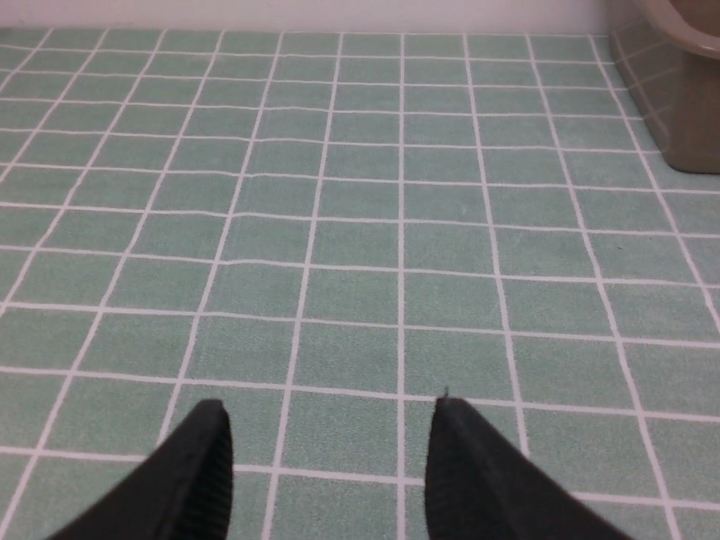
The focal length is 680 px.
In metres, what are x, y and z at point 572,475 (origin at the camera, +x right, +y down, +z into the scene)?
(0.079, 0.077, 0.259)

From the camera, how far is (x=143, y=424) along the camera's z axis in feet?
0.88

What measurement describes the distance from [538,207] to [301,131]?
0.507ft

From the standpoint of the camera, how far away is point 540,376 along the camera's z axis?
0.963 ft

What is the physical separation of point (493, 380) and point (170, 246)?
0.18 meters

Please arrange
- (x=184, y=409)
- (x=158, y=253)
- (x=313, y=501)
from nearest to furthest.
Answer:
(x=313, y=501) → (x=184, y=409) → (x=158, y=253)

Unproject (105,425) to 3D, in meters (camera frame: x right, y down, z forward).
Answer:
(-0.103, 0.063, 0.267)

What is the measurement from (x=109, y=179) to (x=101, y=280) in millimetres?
86

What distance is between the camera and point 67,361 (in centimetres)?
29.1

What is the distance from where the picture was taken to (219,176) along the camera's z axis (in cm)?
39.4

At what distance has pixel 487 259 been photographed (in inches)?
13.66

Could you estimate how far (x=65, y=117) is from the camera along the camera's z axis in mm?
437

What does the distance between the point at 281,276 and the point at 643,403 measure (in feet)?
0.56

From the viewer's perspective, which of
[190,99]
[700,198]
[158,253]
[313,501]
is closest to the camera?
[313,501]

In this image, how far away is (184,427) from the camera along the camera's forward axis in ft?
0.33

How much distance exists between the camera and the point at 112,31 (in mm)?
533

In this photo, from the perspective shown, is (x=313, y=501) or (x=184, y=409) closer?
(x=313, y=501)

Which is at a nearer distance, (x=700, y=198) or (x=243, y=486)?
(x=243, y=486)

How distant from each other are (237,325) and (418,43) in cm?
31.1

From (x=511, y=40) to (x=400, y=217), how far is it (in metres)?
0.24

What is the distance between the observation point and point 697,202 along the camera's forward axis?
385mm

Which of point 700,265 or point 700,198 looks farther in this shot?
point 700,198

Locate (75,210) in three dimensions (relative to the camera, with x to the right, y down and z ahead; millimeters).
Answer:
(-157, -33, 367)
